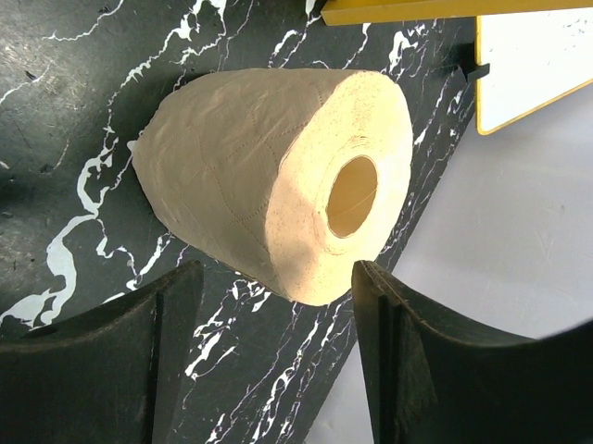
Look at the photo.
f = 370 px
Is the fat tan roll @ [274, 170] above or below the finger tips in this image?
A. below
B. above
B
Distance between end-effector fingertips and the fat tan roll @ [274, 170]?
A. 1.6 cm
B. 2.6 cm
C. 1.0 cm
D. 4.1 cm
D
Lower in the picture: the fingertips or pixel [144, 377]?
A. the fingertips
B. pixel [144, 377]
B
